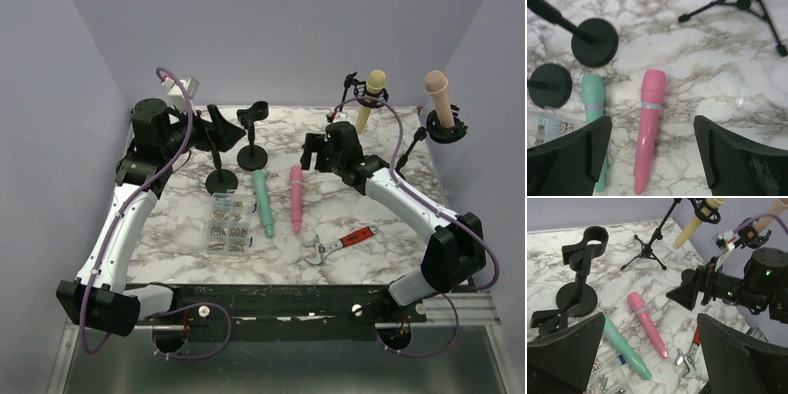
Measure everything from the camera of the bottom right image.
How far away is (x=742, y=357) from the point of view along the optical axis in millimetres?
72

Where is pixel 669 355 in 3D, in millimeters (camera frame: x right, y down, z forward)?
(37, 194, 534)

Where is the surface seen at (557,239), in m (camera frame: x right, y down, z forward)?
(-0.335, -0.193, 0.521)

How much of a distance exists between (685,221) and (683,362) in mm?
742

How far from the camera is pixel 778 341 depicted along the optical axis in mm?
779

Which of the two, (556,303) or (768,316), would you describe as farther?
(768,316)

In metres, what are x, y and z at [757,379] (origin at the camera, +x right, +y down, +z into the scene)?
(0.039, 0.032, 0.063)

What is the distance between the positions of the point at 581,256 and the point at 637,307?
0.859 ft

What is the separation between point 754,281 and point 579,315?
17.10 inches

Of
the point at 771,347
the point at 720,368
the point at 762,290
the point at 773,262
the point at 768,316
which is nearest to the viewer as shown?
the point at 771,347

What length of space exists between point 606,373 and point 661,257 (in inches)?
19.87

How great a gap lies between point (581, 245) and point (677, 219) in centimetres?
77.3

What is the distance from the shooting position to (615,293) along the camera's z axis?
53.7 centimetres

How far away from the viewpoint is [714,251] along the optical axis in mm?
840

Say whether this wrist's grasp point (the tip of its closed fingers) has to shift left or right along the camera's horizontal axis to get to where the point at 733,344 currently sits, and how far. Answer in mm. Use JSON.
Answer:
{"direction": "right", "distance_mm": 44}

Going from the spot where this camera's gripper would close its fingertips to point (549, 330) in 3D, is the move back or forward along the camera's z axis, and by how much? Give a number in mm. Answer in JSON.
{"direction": "forward", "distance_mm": 68}

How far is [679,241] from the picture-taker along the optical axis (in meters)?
0.54

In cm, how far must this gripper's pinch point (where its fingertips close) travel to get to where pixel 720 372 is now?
7.3

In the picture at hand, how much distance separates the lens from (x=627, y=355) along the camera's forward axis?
1.446 feet

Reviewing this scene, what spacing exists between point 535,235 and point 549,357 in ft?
1.90

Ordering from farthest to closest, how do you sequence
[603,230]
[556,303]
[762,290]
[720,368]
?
[556,303]
[603,230]
[762,290]
[720,368]

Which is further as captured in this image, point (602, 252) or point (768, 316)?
point (768, 316)

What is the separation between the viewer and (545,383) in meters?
0.07

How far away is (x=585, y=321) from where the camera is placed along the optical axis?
0.388 feet

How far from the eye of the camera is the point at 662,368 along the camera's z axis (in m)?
0.50

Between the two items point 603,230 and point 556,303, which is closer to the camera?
point 603,230

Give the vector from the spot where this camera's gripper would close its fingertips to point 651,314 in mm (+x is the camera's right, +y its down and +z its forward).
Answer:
(-17, 42, 420)
